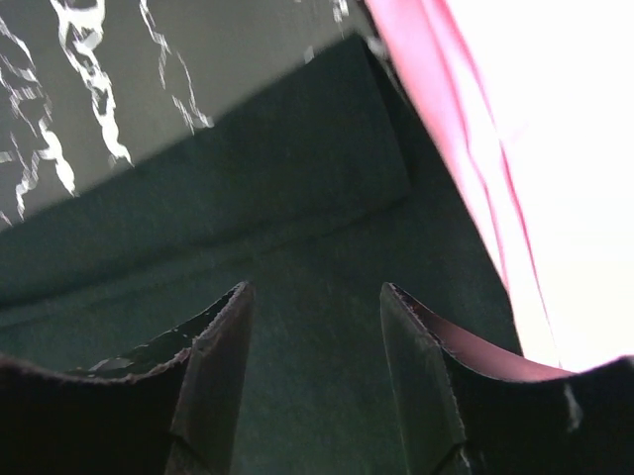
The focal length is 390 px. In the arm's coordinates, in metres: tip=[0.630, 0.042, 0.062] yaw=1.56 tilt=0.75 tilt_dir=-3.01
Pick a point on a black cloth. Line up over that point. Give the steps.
Black cloth: pixel (318, 197)
Going straight down, the gripper lands at: (329, 269)
Offset right in the picture ≈ -0.004 m
Offset up in the picture ≈ 0.036 m
Picture right, in the arm's axes = (cos(yaw), sin(yaw)) = (cos(1.56), sin(1.56)) = (0.011, 1.000)
Picture up, in the arm's axes = (-sin(yaw), cos(yaw)) = (-1.000, 0.011)
Move = offset right × picture right + offset up × picture up = -0.004 × (0.011, 1.000) + 0.036 × (-1.000, 0.011) = (-0.036, -0.004) m
Goal = tip + move = (0.630, 0.042) + (-0.036, -0.004) = (0.594, 0.038) m
Length of the move = √((-0.036)² + (-0.004)²) = 0.036 m
Lined up before moving (within 0.02 m)? 0.036 ≥ 0.02, so no
